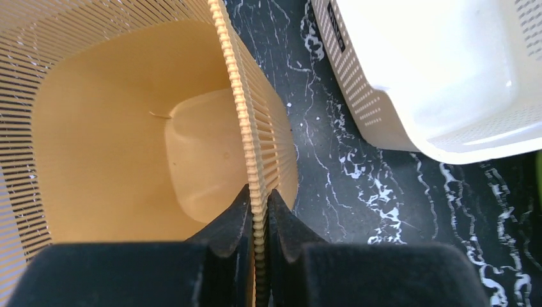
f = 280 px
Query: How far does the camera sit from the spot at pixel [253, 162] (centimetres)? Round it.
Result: ~11 cm
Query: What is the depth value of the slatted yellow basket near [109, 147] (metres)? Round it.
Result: ~0.29 m
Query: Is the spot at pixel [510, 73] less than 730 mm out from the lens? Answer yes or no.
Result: Yes
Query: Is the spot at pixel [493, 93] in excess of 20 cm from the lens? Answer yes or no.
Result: Yes
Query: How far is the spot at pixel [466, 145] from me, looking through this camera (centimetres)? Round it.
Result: ~26 cm
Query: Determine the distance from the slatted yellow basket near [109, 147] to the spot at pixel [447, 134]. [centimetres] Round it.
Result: ~44 cm
